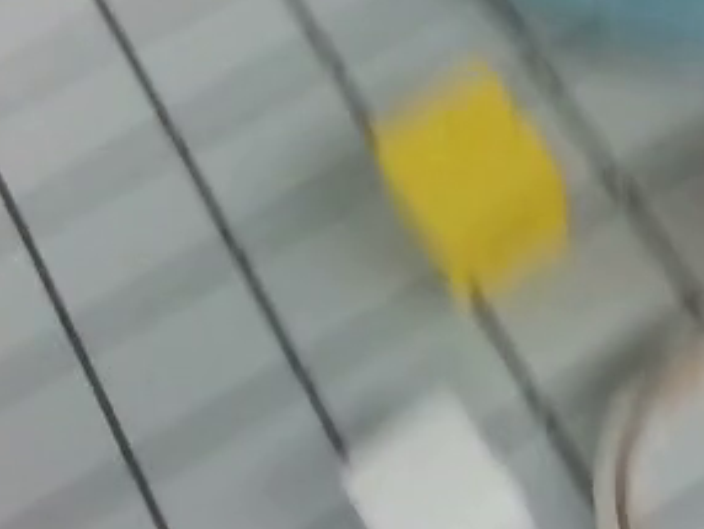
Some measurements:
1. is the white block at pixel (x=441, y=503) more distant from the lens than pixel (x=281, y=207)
no
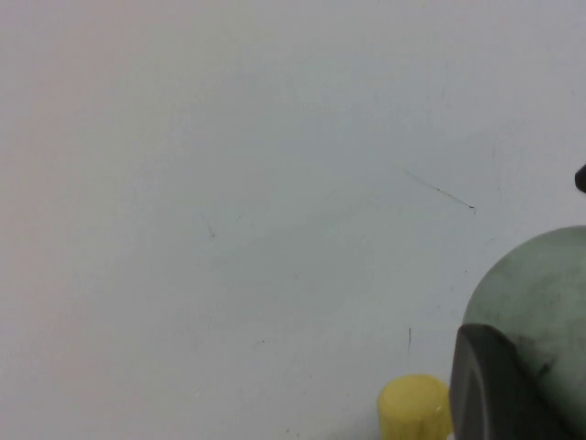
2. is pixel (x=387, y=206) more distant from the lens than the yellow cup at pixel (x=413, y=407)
yes
